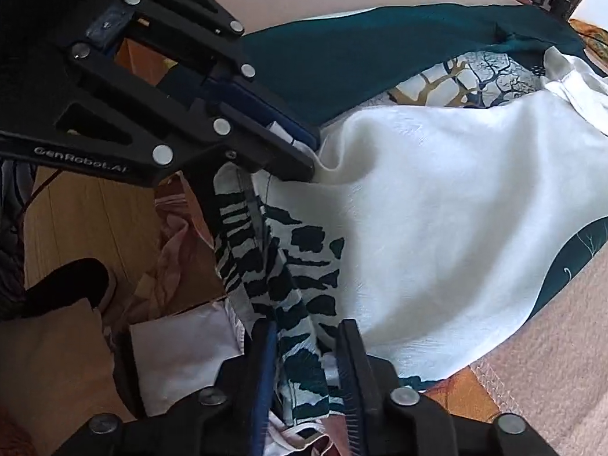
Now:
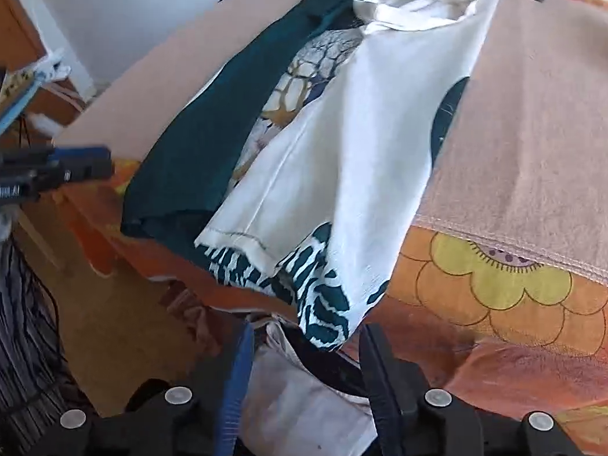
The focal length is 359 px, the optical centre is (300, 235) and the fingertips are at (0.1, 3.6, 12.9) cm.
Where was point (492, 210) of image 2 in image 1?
[564, 422]
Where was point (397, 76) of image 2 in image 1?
[556, 159]
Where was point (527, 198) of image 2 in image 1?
[596, 427]
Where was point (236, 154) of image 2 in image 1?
[338, 109]
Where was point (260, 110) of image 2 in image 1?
[393, 85]
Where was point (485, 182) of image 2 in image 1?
[576, 379]
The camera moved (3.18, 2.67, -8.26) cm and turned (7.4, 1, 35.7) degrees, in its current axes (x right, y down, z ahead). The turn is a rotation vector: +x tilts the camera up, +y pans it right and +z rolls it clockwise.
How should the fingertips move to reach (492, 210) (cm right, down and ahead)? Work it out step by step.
Same point in image 1: (564, 422)
Lens distortion: too large to triangulate
Depth ≈ 18.8 cm
Right of the camera ≈ 11.3 cm
Down from the camera ≈ -1.4 cm
From the fingertips = (right, down, depth) − fingertips = (11.3, -1.4, 18.8) − (0.1, 3.6, 12.9) = (11.2, -5.0, 5.9) cm
Between the fingers? no
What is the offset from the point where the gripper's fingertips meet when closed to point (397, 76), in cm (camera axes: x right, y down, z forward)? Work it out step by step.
Same point in image 1: (556, 159)
Lens distortion: too large to triangulate
Depth ≈ 27.9 cm
Right of the camera ≈ 8.3 cm
Down from the camera ≈ -13.7 cm
From the fingertips = (right, down, depth) − fingertips = (8.3, -13.7, 27.9) − (0.1, 3.6, 12.9) = (8.2, -17.3, 15.0) cm
Between the fingers? no
